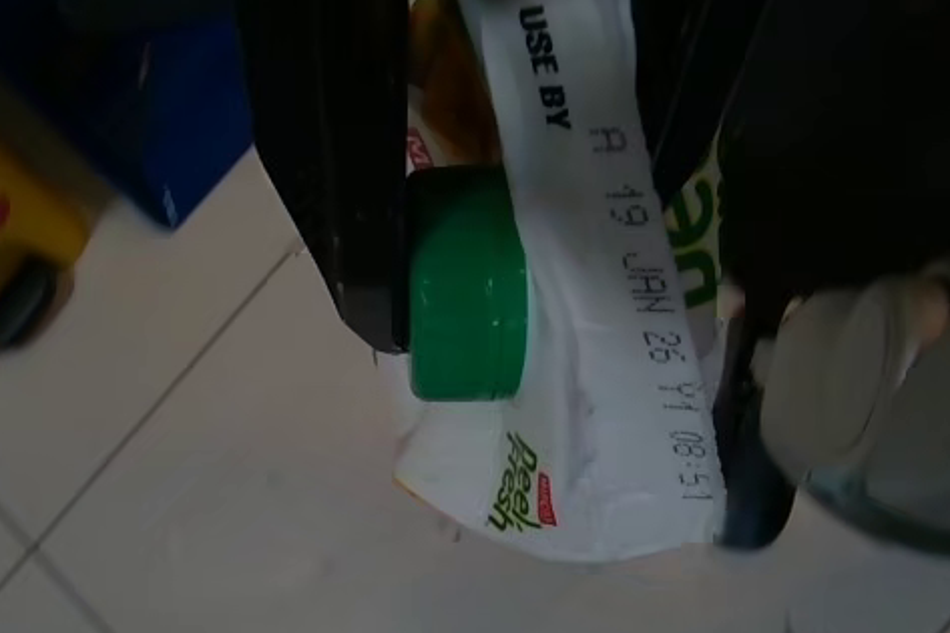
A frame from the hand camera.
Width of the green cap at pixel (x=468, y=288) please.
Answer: Approximately 1.1 cm.
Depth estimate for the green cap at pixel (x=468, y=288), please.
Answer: Looks like 8.0 cm.
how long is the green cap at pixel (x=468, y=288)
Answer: That's around 2.4 cm.
